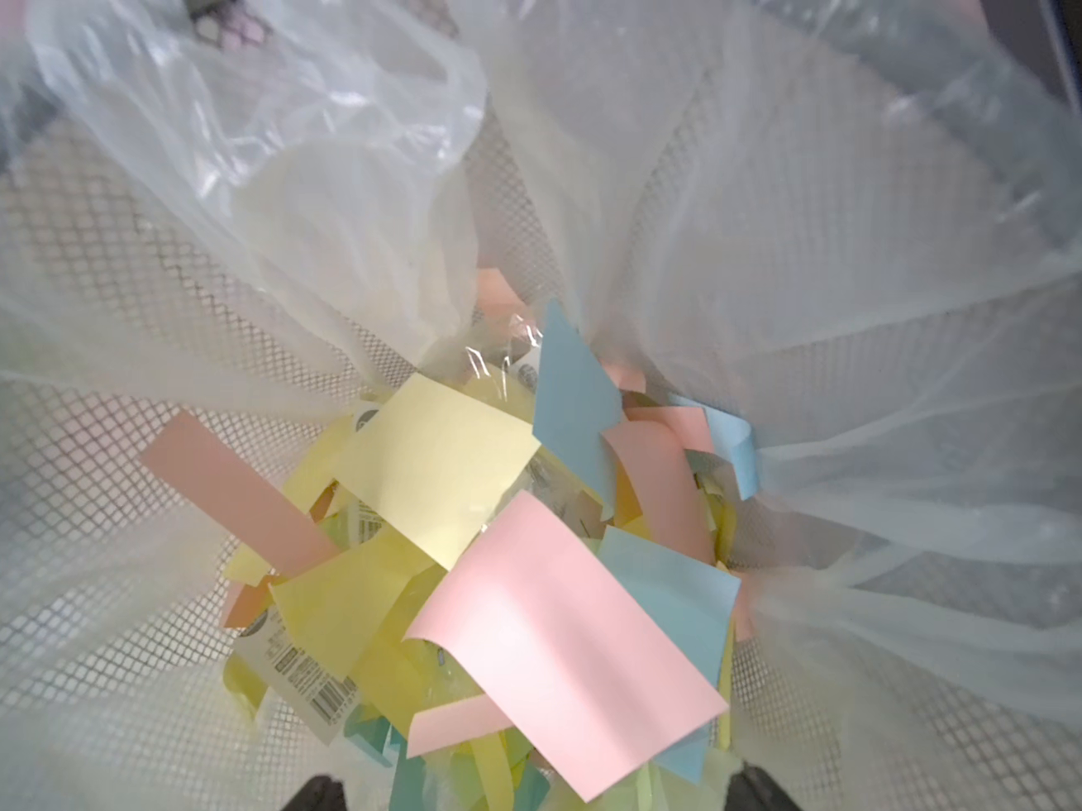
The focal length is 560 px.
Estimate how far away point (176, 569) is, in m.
0.162
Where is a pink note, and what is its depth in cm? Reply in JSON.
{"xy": [187, 455], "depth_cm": 15.5}
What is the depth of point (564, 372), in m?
0.191
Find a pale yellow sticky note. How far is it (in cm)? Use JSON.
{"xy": [336, 600], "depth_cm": 17.7}
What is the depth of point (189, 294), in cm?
12.9
